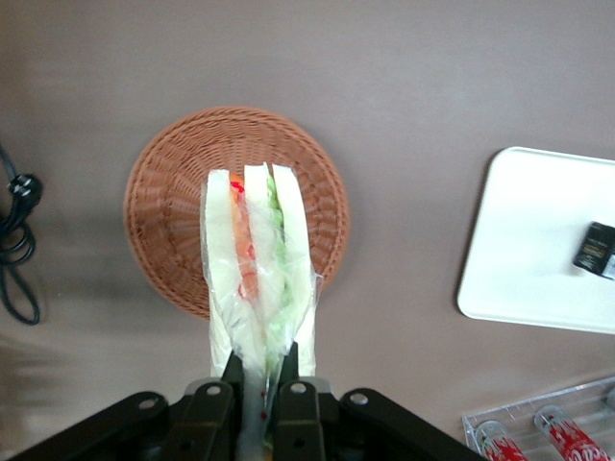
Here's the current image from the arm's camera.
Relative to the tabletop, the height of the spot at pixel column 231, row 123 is 40 mm.
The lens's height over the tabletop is 533 mm.
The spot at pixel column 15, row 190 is 28 mm above the tabletop.
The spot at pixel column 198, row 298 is 45 mm above the tabletop.
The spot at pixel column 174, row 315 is 0 mm above the tabletop.
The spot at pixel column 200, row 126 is 45 mm above the tabletop.
